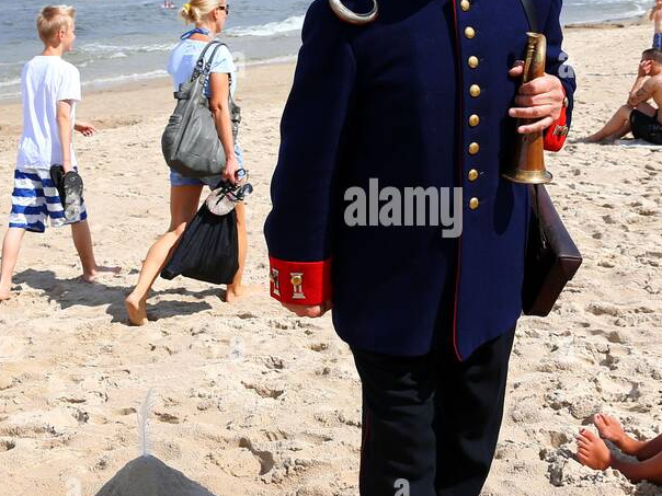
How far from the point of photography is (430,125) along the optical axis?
2567mm

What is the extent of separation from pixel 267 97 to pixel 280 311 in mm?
10819

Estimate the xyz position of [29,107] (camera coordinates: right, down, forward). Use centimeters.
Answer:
(-173, -81, 618)

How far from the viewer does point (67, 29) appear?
6082 mm

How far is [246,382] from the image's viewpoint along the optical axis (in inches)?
187

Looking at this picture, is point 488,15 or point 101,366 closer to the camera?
point 488,15

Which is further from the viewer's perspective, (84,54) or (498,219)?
(84,54)

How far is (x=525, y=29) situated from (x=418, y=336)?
842 millimetres

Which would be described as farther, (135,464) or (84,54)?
(84,54)

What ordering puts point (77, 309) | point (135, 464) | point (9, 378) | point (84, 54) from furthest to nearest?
point (84, 54) → point (77, 309) → point (9, 378) → point (135, 464)

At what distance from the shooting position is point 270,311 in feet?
19.1

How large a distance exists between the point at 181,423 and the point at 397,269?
6.60ft

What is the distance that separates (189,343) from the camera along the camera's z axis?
539 cm

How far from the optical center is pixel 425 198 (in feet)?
8.56

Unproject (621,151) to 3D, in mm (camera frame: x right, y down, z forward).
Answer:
(2788, -925, 9889)

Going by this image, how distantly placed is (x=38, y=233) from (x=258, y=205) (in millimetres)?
1735

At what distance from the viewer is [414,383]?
2.68 metres

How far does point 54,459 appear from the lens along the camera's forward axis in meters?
4.13

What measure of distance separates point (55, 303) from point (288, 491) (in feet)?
9.04

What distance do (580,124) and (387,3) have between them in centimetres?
954

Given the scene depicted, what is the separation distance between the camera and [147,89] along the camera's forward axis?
1891 centimetres

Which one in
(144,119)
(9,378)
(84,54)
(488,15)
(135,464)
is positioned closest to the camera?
(488,15)

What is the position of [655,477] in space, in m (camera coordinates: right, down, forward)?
(1.16, 0.82, 3.65)
